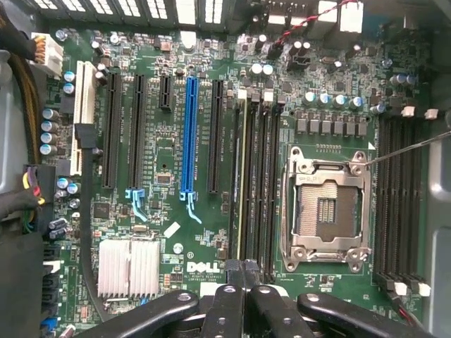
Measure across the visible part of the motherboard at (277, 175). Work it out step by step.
True size: about 30.8 cm
Opposite edges: (57, 178), (426, 174)
Size in pixels = sqrt((426 - 57)^2 + (178 - 174)^2) = 369 px
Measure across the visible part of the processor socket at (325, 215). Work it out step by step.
True size: about 8.3 cm
Opposite edges: (325, 261), (327, 160)
Size in pixels = sqrt((327 - 325)^2 + (261 - 160)^2) = 101 px
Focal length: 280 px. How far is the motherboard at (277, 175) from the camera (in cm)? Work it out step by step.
Depth = focal length * true size / size in pixels = 280 * 30.8 / 369 = 23.4 cm
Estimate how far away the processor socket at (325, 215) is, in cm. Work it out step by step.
Depth = focal length * true size / size in pixels = 280 * 8.3 / 101 = 23.0 cm
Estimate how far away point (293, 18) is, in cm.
21.8
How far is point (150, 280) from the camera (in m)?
0.213
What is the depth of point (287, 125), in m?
0.231
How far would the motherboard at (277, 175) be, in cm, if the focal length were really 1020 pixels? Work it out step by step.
Depth = focal length * true size / size in pixels = 1020 * 30.8 / 369 = 85.1 cm
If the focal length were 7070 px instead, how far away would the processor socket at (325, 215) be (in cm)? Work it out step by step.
Depth = focal length * true size / size in pixels = 7070 * 8.3 / 101 = 581.0 cm
